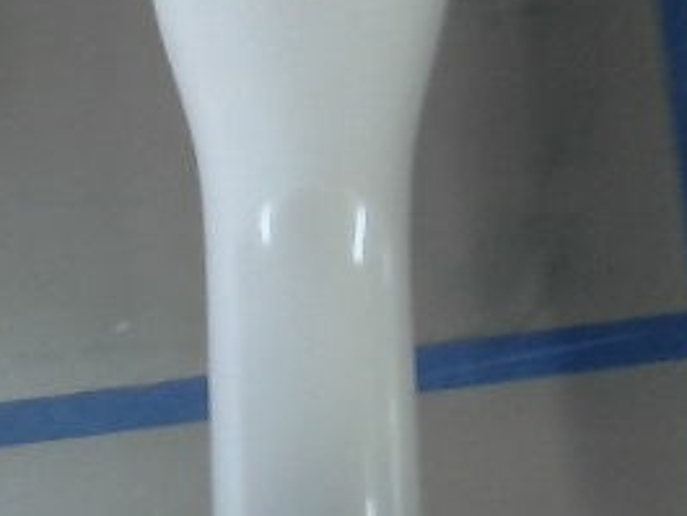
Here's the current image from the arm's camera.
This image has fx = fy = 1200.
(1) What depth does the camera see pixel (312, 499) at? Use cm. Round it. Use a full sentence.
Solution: The range from the camera to pixel (312, 499) is 13 cm.
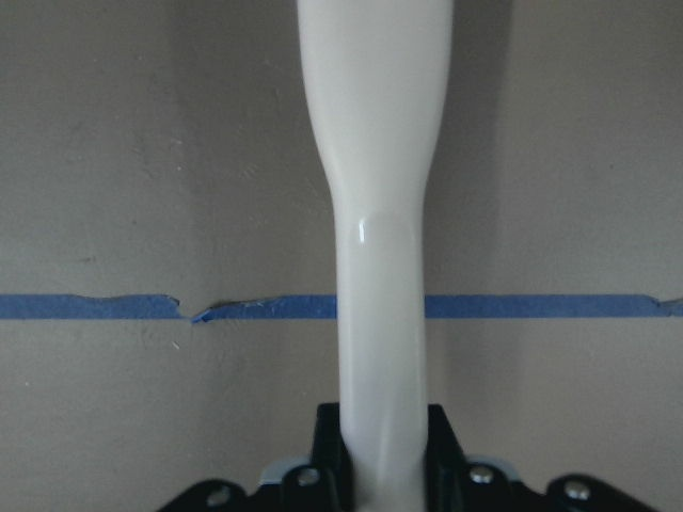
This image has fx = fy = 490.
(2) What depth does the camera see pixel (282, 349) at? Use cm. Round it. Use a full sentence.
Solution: The range from the camera to pixel (282, 349) is 20 cm.
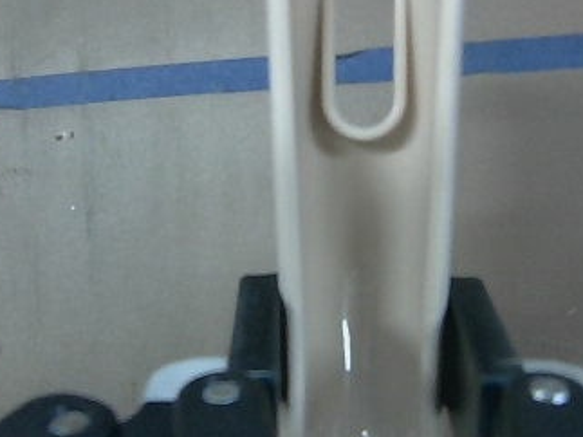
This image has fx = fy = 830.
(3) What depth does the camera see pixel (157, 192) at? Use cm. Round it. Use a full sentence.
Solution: The range from the camera to pixel (157, 192) is 25 cm.
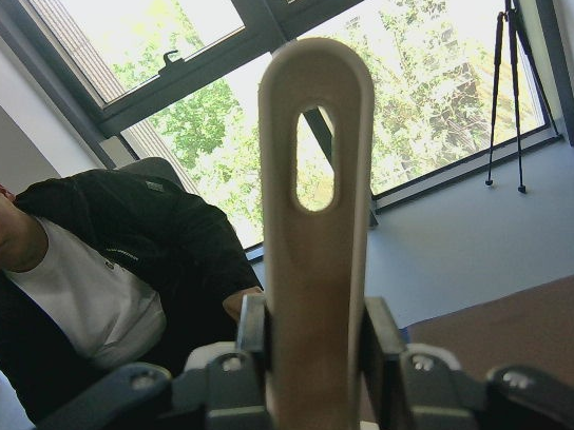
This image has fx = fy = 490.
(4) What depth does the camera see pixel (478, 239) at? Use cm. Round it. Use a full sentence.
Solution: The range from the camera to pixel (478, 239) is 205 cm.
